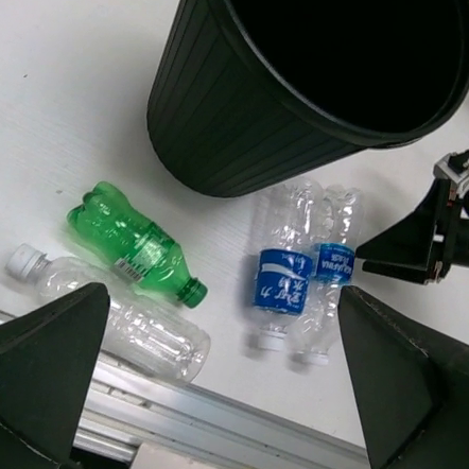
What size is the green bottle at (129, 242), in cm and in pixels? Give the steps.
Real span ≈ 15.7 cm
Edge pixels: (83, 200), (197, 304)
Span in pixels = sqrt((197 - 83)^2 + (304 - 200)^2) = 154 px
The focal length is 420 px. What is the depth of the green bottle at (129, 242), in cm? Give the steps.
Distance = focal length * real span / span in pixels = 420 * 15.7 / 154 = 42.8 cm
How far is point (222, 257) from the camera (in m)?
0.509
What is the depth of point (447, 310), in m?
0.650
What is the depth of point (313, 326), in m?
0.548
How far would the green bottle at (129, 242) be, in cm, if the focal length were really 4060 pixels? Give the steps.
Distance = focal length * real span / span in pixels = 4060 * 15.7 / 154 = 413.9 cm
